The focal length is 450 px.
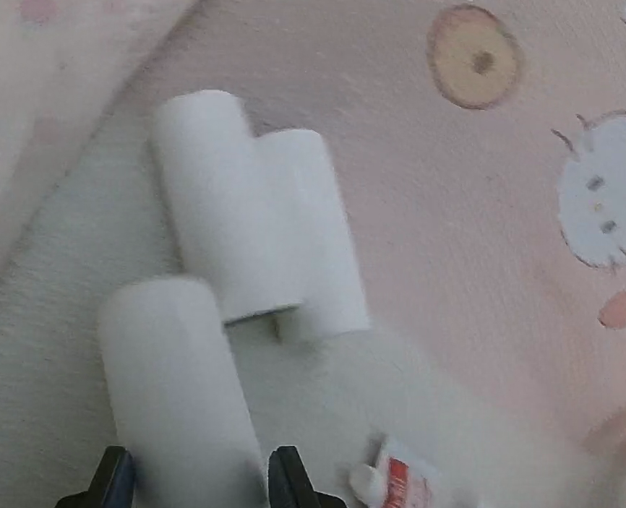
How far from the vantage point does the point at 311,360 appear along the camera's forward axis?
0.753 feet

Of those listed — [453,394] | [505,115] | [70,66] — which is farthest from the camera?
[453,394]

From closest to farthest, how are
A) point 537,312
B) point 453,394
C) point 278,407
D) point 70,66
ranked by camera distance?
point 70,66
point 278,407
point 453,394
point 537,312

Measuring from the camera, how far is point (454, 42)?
225mm

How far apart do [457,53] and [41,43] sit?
0.210m

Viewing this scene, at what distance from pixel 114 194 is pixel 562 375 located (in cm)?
53.9

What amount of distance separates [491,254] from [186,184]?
0.861 feet

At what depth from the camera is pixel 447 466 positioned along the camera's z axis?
300 mm

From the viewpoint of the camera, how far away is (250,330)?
8.13 inches

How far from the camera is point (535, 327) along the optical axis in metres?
0.420

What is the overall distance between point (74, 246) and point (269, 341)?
0.341 feet

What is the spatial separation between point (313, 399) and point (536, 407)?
37.3 centimetres

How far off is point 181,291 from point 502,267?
30.6cm

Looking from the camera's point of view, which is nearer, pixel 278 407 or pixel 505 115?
pixel 278 407

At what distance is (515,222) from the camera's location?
0.331 metres

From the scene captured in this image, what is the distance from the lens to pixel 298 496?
9.0 centimetres

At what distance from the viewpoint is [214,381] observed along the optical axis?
0.123 metres

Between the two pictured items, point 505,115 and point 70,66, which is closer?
point 70,66

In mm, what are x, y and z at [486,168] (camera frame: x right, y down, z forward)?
(121, -63, 290)

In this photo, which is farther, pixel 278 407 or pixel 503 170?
pixel 503 170

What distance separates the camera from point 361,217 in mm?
273

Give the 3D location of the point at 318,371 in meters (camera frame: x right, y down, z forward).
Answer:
(0.004, 0.062, 0.231)

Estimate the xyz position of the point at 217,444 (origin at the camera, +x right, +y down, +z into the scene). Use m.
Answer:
(-0.025, 0.053, 0.113)
